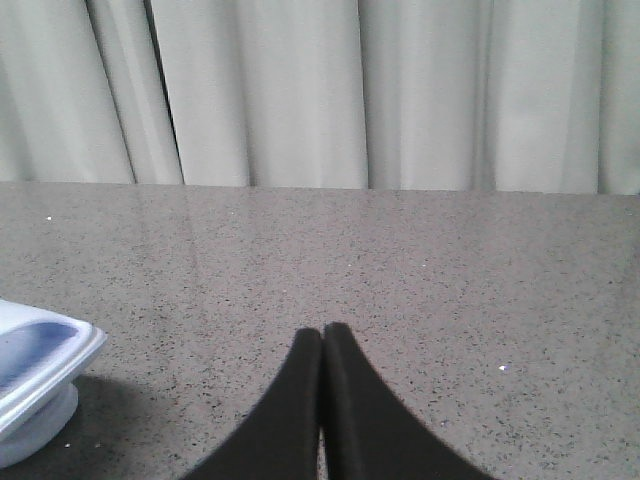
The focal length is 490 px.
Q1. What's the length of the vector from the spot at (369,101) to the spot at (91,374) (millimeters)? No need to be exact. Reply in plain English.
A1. The straight-line distance between the spot at (369,101) and the spot at (91,374) is 447 mm.

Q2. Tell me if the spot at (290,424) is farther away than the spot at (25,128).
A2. no

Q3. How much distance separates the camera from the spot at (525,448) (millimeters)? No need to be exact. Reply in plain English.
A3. Seen from the camera, the spot at (525,448) lies at a depth of 293 mm.

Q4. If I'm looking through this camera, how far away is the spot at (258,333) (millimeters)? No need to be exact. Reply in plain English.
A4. The distance from the camera to the spot at (258,333) is 398 mm.

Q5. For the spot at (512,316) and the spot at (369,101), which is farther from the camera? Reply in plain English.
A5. Comparing how far the spot at (512,316) and the spot at (369,101) are from the camera, the farther is the spot at (369,101).

